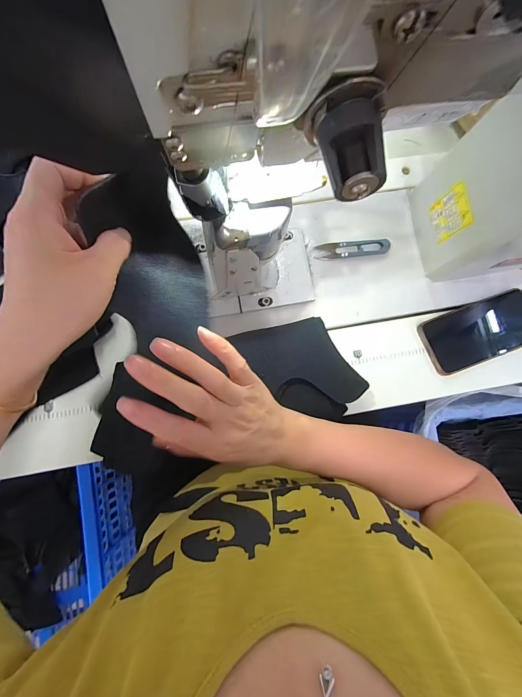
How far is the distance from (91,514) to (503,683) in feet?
1.753

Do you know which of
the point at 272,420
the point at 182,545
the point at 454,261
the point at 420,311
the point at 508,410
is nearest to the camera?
the point at 182,545

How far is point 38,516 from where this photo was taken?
682mm

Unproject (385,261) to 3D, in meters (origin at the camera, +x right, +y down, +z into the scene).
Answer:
(0.173, -0.121, 0.426)

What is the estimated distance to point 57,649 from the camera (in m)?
0.178

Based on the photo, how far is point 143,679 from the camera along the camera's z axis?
15.7 centimetres

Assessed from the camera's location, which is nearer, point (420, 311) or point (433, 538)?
point (433, 538)

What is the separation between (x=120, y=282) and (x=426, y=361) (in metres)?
0.380

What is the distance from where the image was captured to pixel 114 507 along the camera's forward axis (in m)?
0.624

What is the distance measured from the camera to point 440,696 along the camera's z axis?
149 millimetres

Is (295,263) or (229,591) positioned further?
(295,263)

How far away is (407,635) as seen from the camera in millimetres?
169

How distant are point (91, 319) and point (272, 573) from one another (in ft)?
0.685

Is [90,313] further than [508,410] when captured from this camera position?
No

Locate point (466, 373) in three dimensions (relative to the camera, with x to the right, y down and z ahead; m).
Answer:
(0.268, 0.032, 0.399)

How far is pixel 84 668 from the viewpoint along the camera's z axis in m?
0.164

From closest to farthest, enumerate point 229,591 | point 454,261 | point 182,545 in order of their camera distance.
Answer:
point 229,591 < point 182,545 < point 454,261

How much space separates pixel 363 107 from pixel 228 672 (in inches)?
10.30

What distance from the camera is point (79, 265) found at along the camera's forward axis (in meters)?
0.191

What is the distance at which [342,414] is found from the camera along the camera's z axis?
1.273 feet

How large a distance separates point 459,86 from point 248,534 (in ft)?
0.869

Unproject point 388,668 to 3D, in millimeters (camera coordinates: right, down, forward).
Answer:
(66, 167, 160)

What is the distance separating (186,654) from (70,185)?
29.5 cm
